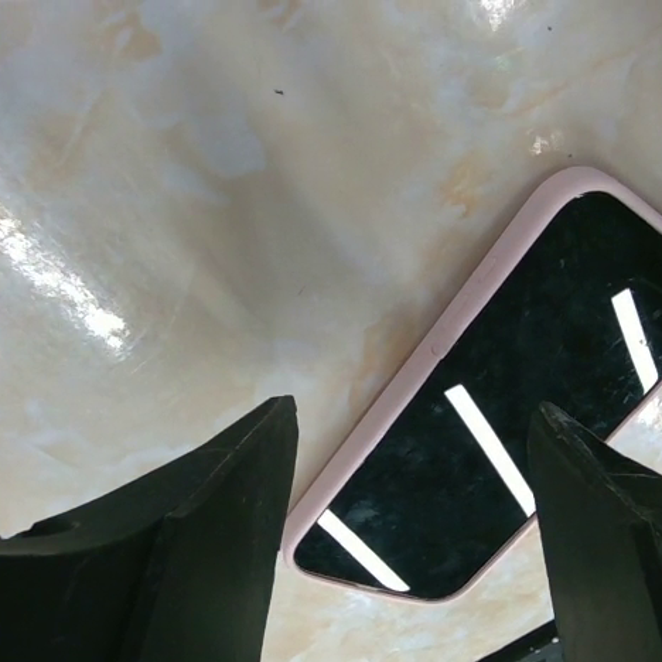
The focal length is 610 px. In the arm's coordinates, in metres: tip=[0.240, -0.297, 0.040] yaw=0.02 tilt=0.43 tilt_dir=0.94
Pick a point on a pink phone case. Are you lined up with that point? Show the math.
Pink phone case: pixel (575, 183)
Going straight down, the gripper lands at: (381, 359)
Offset right in the image ≈ 0.048 m
Offset up in the image ≈ 0.049 m
Image right, in the arm's axes = (cos(yaw), sin(yaw)) = (cos(0.02), sin(0.02)) = (1.000, 0.020)
Image up, in the arm's axes = (-sin(yaw), cos(yaw)) = (-0.020, 1.000)
Move = offset right × image right + offset up × image up = 0.048 × (1.000, 0.020) + 0.049 × (-0.020, 1.000) = (0.047, 0.050) m
New position = tip + move = (0.240, -0.297) + (0.047, 0.050) = (0.287, -0.247) m
Length of the move = √(0.047² + 0.050²) = 0.069 m
Lined up (within 0.02 m)? 0.069 ≥ 0.02, so no
